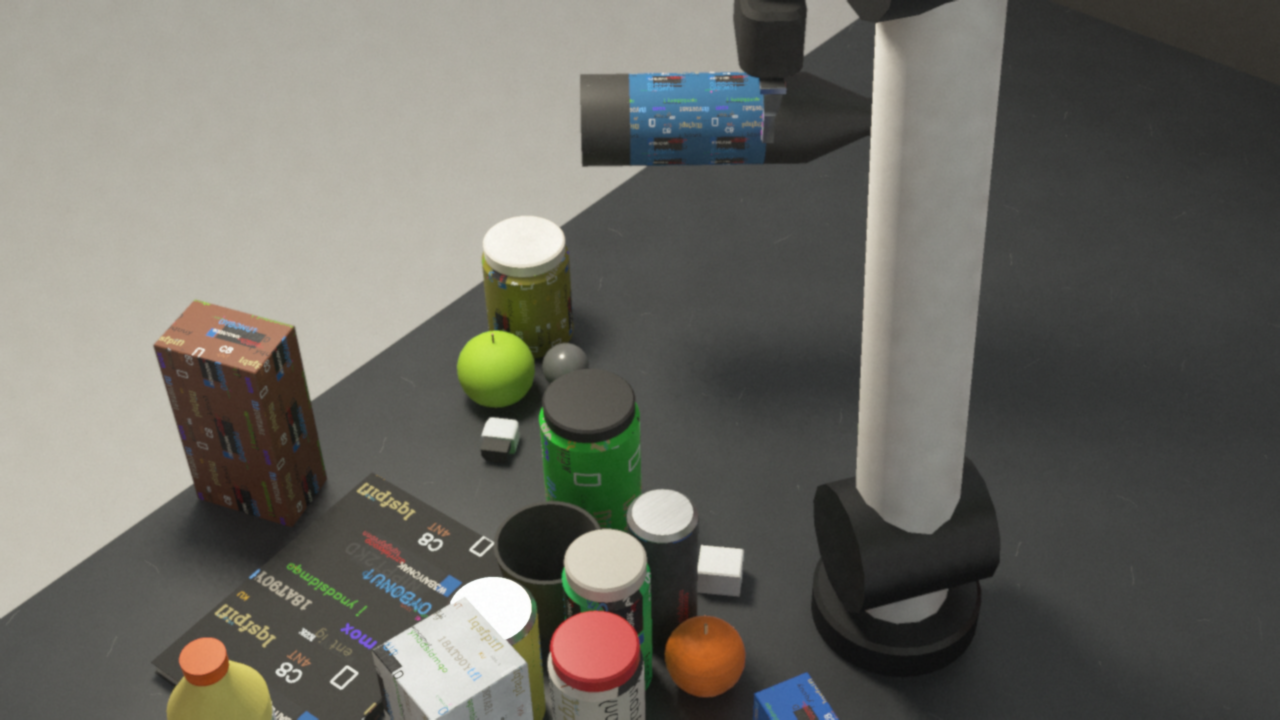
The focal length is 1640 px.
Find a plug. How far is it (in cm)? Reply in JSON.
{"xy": [499, 439], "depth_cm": 143.7}
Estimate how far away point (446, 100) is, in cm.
301.3
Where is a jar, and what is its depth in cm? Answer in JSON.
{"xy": [592, 445], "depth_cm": 129.0}
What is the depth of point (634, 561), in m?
1.172
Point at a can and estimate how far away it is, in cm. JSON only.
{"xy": [668, 557], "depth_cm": 120.9}
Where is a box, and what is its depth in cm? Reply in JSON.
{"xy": [242, 411], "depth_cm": 130.6}
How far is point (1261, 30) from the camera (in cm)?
183.6
